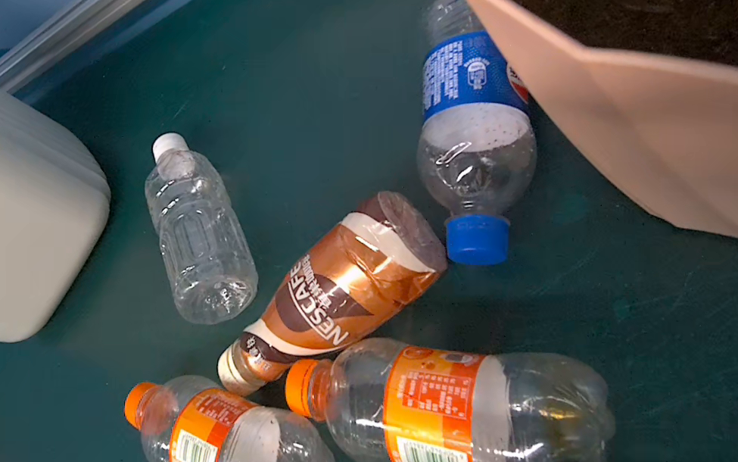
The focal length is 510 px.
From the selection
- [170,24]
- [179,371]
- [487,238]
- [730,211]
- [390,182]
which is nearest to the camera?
[730,211]

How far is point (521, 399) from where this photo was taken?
9.10 inches

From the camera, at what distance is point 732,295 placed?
0.261 meters

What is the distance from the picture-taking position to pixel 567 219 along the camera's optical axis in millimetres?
300

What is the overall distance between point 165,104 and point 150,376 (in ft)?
0.861

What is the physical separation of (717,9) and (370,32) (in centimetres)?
25.9

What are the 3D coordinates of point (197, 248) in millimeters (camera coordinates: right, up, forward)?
(-123, -11, 345)

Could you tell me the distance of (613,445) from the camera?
261 mm

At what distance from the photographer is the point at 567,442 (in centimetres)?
22.6

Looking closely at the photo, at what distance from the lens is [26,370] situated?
0.484 meters

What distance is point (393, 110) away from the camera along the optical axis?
0.371 m

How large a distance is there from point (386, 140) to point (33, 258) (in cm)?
33.4

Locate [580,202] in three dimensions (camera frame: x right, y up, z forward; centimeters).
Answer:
(11.0, 1.5, 29.9)

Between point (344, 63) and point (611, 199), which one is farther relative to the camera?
point (344, 63)

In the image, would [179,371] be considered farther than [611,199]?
Yes

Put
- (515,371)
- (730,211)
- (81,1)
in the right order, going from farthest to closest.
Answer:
(81,1) > (515,371) > (730,211)

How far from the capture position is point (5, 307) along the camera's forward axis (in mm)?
425

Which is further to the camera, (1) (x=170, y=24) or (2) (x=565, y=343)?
(1) (x=170, y=24)

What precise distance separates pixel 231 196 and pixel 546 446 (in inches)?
11.50

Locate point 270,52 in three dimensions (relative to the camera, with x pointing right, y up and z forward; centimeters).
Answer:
(-9.2, 15.4, 45.1)

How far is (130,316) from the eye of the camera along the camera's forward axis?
17.13 inches

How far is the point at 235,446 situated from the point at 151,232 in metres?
0.245

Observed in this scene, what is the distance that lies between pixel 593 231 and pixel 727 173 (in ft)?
0.446
